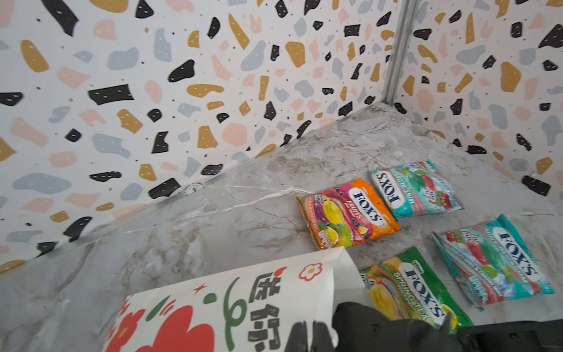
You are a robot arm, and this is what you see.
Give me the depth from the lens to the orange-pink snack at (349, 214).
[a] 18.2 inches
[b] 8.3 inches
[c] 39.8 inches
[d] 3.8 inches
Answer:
a
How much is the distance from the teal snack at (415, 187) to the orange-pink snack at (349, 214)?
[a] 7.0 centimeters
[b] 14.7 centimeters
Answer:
b
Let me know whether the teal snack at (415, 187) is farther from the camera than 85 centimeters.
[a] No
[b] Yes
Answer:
a
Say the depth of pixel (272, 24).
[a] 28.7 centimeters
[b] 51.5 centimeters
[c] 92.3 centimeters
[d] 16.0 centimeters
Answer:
b
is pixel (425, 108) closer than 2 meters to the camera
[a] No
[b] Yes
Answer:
b
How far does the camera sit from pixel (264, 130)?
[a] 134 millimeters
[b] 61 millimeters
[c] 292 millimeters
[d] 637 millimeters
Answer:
d
